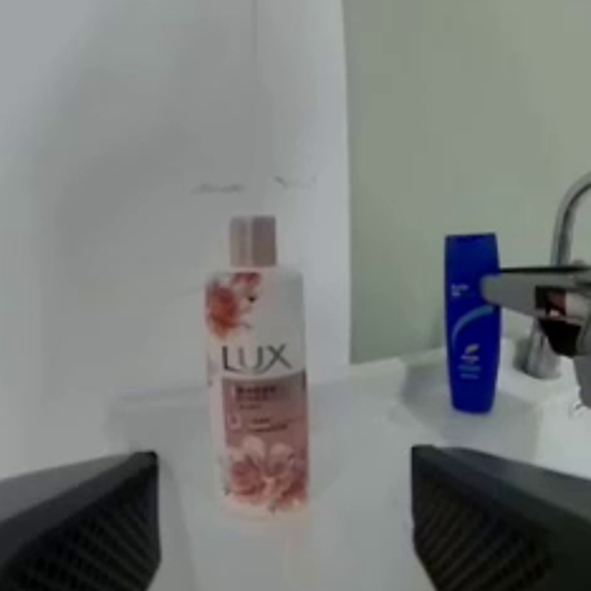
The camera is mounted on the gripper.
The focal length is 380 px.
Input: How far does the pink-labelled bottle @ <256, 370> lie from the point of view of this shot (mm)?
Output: 241 mm.
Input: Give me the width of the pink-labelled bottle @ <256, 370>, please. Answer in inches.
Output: 2.5 in.
